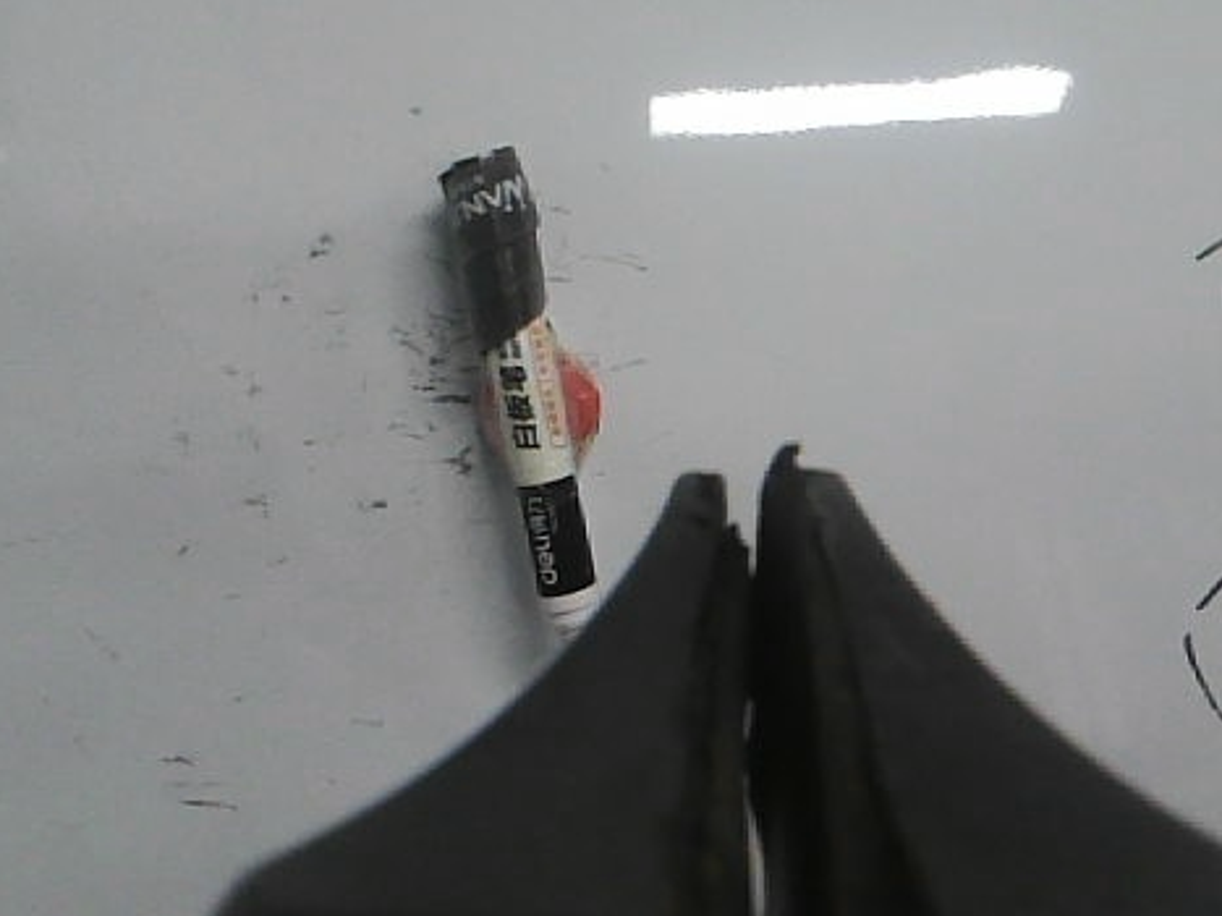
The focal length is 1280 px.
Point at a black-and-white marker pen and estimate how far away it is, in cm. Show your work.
Position in the image: (488, 197)
Edge pixels: (495, 401), (561, 386)
Size in the image = √((561 - 495)² + (401 - 386)²) = 68 px
Physical size ≈ 1.6 cm
Distance from the camera = focal length × physical size / size in the image = 1280 × 1.6 / 68 = 30.1 cm
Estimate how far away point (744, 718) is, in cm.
9.8
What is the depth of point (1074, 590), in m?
0.36
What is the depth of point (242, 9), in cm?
31.8
